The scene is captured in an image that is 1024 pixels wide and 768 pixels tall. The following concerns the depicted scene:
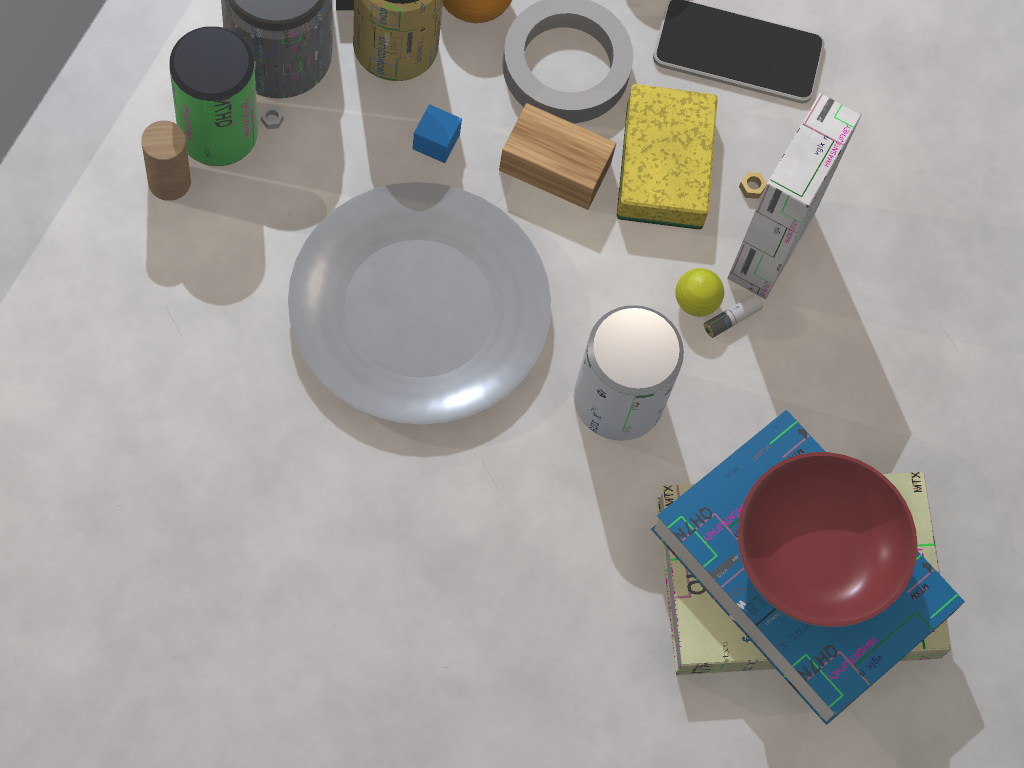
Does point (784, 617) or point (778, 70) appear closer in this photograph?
point (784, 617)

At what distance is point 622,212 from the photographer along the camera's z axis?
1.862m

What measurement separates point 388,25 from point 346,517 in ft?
1.305

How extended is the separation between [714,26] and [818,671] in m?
0.586

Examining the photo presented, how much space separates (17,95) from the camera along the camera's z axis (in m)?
2.275

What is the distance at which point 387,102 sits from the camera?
1.898 m

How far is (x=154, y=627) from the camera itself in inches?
67.74

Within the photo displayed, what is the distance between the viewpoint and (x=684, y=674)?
1.739 m

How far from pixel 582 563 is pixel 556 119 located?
372mm

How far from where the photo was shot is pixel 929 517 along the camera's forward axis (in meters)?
1.770

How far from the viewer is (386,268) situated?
72.40 inches

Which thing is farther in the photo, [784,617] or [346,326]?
[346,326]

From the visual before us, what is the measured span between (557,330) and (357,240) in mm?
179

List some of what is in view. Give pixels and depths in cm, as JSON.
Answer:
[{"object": "bowl", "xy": [827, 539], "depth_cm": 171.5}, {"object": "phone", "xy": [739, 50], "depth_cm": 193.4}]

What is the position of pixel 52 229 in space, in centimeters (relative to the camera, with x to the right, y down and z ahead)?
(-37.4, -12.6, 183.2)

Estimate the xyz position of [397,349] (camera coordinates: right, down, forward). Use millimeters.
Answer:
(-92, -28, 1814)

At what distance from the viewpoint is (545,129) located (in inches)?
73.08

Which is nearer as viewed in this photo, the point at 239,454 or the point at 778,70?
the point at 239,454
